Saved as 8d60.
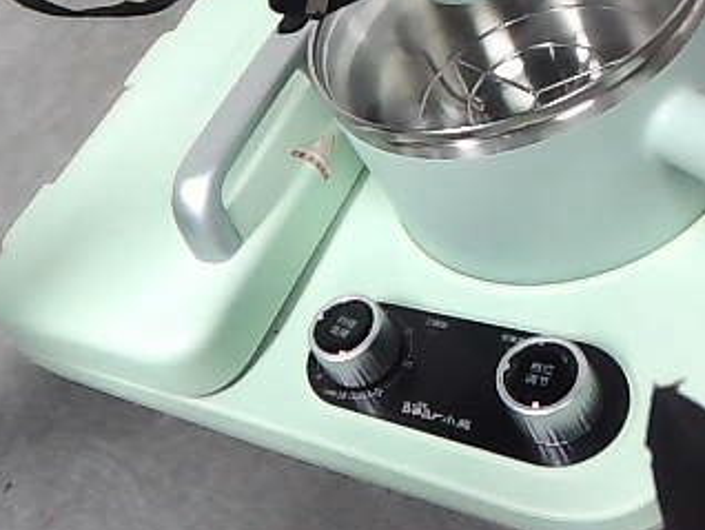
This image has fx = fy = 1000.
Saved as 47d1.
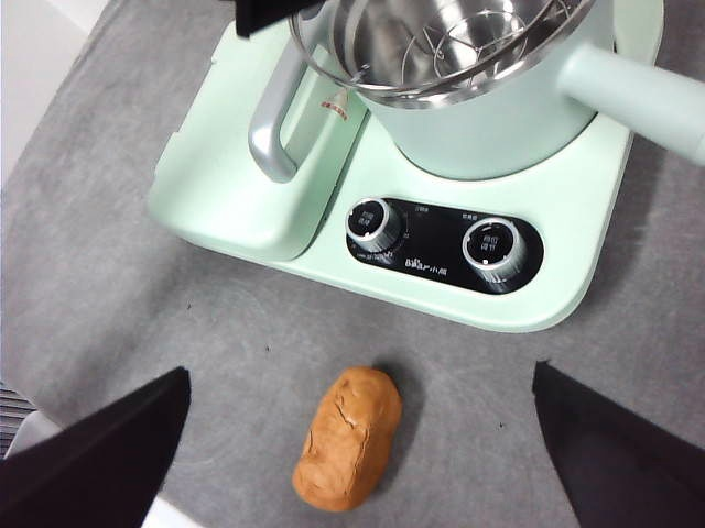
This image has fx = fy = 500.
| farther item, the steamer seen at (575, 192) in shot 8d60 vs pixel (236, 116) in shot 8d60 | Pixel (236, 116) in shot 8d60. |
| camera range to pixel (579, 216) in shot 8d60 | 36.9cm. |
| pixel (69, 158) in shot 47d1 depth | 68.8cm. |
